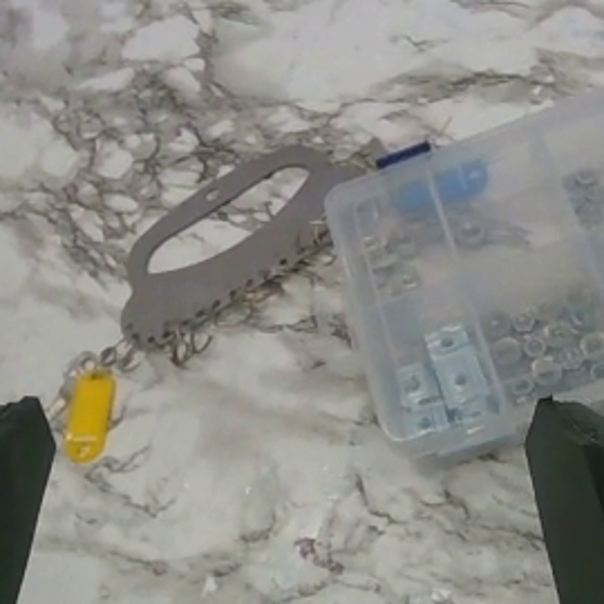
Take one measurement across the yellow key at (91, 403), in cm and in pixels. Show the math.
Physical size ≈ 5.2 cm
Edges: (81, 464), (98, 365)
Apparent size = √((98 - 81)² + (464 - 365)²) = 100 px
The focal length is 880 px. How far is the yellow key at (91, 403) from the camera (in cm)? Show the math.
Distance from the camera = focal length · physical size / apparent size = 880 · 5.2 / 100 = 45.8 cm
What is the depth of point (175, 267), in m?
0.47
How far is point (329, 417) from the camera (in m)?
0.40
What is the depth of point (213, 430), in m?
0.41
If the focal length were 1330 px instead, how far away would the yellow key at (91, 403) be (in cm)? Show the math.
Distance from the camera = focal length · physical size / apparent size = 1330 · 5.2 / 100 = 69.2 cm
